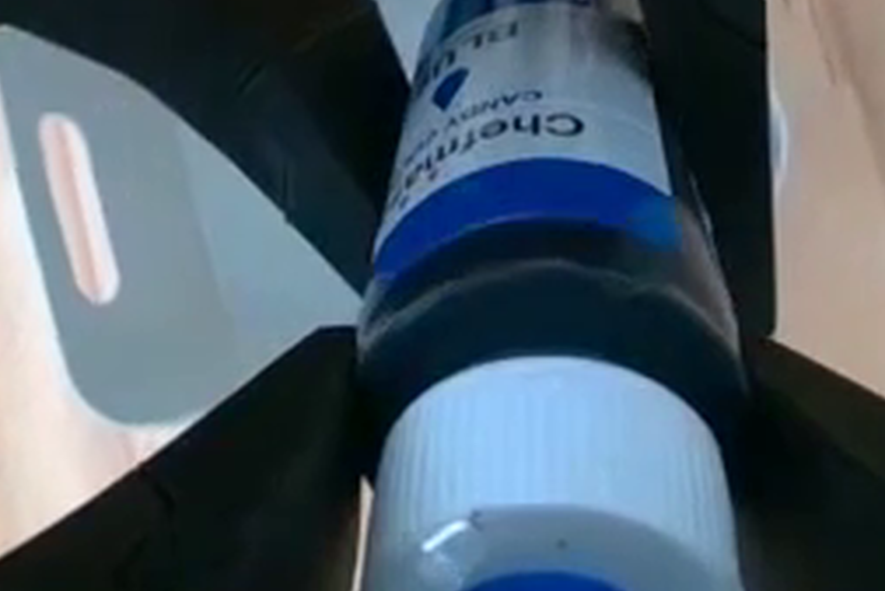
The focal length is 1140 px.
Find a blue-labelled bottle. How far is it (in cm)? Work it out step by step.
Location: (550, 368)
Endpoints: (362, 377), (743, 377)
Span in pixels = 743 - 362 = 381 px
Actual span ≈ 3.0 cm
Distance = focal length × actual span / span in pixels = 1140 × 3.0 / 381 = 9.0 cm
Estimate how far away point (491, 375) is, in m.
0.084
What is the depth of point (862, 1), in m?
0.317
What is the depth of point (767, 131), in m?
0.118
